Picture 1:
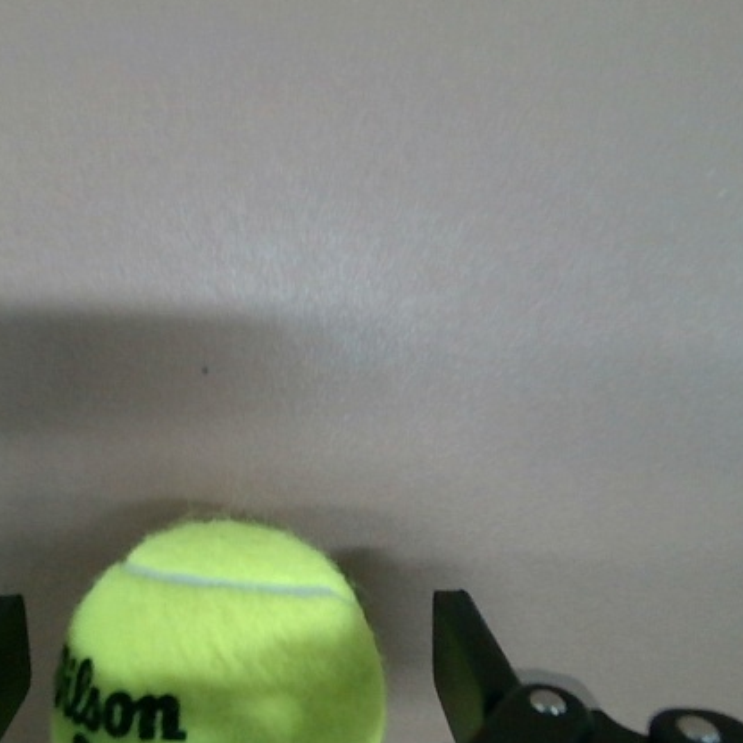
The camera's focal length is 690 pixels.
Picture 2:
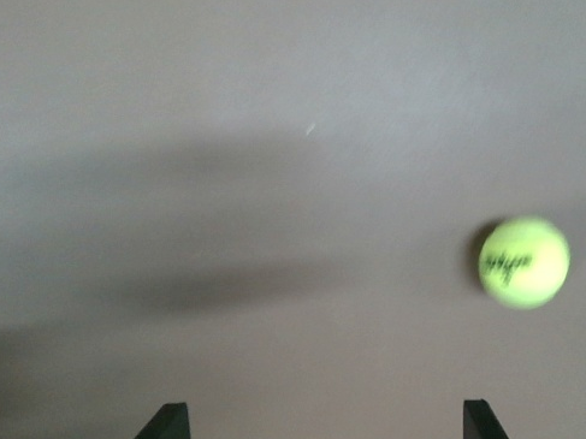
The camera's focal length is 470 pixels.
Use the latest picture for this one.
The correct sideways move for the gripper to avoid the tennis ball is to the left.
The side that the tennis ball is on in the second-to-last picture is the left.
